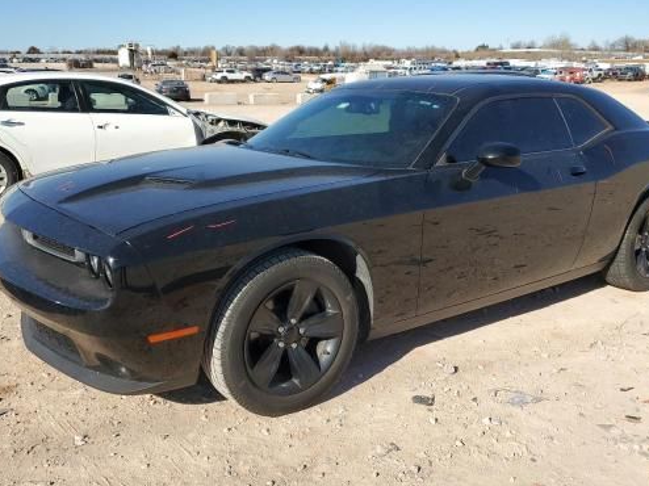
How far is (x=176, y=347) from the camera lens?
2829 millimetres

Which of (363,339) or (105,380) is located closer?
(105,380)

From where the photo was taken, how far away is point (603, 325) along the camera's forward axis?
4.41 metres

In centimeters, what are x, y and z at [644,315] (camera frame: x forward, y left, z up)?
(458, -225, -51)

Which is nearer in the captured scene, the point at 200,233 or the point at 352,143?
the point at 200,233

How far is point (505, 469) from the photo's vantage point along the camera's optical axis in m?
2.85

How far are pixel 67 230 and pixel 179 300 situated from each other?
61 centimetres

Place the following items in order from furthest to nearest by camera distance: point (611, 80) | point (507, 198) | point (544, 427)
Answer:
point (611, 80), point (507, 198), point (544, 427)

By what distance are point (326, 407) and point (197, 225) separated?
3.86ft

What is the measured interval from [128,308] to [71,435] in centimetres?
82

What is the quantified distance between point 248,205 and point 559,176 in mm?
2187

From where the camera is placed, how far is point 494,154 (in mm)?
3570

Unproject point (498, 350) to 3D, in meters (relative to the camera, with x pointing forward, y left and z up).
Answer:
(3.99, -1.06, -0.65)

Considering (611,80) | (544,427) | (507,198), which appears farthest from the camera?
(611,80)

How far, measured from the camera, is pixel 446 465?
288 centimetres

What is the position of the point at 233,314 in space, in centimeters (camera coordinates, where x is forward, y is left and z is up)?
(290, 40, -31)

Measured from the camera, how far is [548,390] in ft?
11.6

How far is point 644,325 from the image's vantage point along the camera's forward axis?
4424 millimetres

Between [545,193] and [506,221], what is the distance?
1.34ft

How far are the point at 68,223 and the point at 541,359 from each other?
2.71m

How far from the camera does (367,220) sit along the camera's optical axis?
327 cm

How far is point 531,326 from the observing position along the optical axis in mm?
4367

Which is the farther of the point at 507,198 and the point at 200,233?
the point at 507,198
